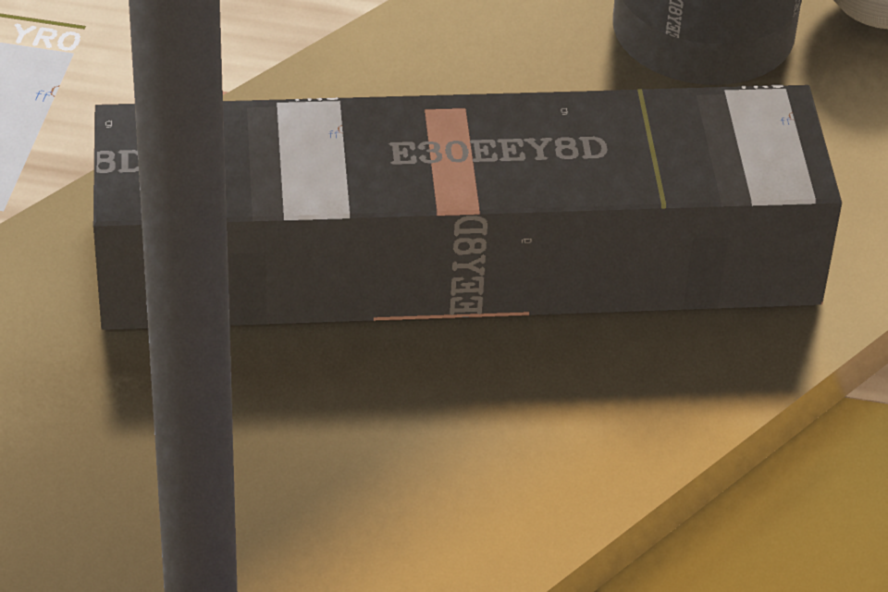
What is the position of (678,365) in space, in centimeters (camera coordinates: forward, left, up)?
(67.4, -6.0, -1.8)

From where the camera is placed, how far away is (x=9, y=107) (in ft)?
2.486

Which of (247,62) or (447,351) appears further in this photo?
(247,62)

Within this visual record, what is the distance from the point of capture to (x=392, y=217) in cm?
65.5

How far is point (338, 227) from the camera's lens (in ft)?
2.152

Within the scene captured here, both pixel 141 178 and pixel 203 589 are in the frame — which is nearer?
pixel 141 178

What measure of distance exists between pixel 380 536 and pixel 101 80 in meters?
0.200

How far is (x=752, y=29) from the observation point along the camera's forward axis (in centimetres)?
74.1

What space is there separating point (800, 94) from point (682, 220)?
0.181ft

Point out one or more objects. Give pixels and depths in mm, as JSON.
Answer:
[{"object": "box", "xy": [497, 204], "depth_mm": 658}]

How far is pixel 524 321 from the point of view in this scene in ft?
2.241

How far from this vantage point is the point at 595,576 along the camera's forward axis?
0.636m

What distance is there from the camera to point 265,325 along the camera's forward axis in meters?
0.679

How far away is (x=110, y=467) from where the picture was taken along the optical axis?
643 mm

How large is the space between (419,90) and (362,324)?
0.094 metres

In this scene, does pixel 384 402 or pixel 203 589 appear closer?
pixel 203 589

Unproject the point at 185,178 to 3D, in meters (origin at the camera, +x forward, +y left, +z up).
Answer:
(0.422, 0.041, 0.019)
